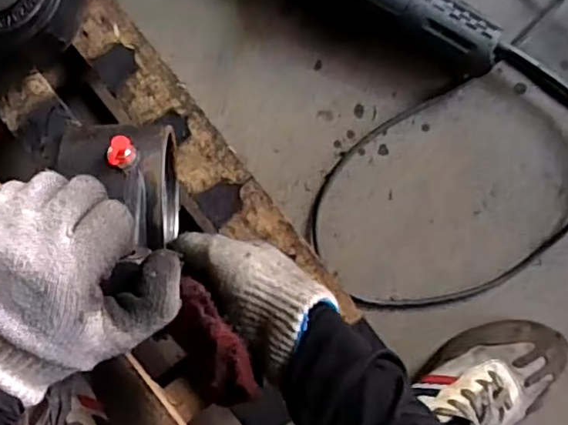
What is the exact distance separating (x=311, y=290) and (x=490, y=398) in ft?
0.98

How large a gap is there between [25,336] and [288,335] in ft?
0.54

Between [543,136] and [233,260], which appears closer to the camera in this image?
[233,260]

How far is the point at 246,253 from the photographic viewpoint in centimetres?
40.8

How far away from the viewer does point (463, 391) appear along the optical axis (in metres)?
0.61

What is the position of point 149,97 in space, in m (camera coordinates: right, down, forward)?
(-0.129, -0.109, 0.546)

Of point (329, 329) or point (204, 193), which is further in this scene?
point (204, 193)

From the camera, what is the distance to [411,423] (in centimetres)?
34.9

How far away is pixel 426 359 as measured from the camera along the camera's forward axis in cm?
66.8

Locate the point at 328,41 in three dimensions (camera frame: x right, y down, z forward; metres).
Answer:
(0.040, -0.182, 0.659)

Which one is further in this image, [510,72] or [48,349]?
[510,72]

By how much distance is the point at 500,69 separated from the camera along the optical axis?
67.8 cm

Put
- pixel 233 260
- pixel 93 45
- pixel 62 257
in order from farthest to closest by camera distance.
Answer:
pixel 93 45, pixel 233 260, pixel 62 257

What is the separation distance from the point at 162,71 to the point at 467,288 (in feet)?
1.29

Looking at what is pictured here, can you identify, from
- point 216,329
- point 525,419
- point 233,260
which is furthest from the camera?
point 525,419

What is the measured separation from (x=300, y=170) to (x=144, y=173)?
304mm

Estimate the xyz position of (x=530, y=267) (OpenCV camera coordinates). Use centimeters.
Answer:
(24.6, 5.9, 69.3)

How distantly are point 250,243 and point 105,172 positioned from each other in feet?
0.38

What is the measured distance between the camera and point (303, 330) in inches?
15.01

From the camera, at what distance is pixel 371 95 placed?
67.0 centimetres

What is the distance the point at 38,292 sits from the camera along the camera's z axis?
0.926 ft

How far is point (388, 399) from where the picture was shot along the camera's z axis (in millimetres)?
356

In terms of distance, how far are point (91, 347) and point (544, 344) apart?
19.30 inches
